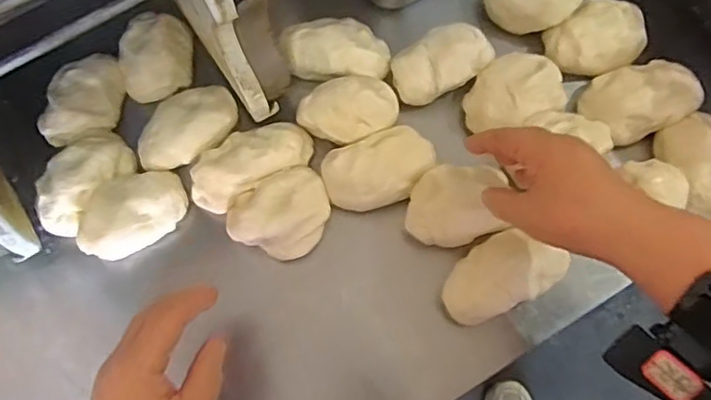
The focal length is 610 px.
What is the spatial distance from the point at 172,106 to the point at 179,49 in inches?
2.26

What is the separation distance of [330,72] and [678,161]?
303 millimetres

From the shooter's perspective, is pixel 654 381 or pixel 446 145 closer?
pixel 654 381

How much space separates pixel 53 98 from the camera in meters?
0.53

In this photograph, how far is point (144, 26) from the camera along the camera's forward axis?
1.789ft

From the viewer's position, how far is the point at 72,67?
0.53 metres

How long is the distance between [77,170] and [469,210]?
0.32 meters

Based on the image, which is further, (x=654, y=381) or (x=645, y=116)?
(x=645, y=116)

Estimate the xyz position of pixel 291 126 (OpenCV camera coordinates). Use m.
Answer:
(-0.054, -0.062, 0.518)

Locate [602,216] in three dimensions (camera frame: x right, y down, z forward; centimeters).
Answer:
(14.9, 1.0, 36.8)

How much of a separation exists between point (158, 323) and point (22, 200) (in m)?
0.23

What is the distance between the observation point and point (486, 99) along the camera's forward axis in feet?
1.70

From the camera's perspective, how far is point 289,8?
72.5cm

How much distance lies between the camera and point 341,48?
52.1 cm

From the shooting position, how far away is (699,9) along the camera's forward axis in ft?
1.79

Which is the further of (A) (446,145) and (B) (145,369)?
(A) (446,145)

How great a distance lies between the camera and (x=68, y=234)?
50.3 centimetres

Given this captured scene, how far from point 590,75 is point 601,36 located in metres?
0.03

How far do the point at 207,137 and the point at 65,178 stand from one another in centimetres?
11.7

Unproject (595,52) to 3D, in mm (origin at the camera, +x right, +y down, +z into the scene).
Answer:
(207, -128, 530)

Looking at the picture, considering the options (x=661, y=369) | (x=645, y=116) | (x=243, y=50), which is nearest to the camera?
(x=661, y=369)

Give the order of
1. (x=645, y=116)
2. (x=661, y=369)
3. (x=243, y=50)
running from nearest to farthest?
(x=661, y=369) < (x=243, y=50) < (x=645, y=116)

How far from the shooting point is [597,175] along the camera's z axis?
1.253 ft
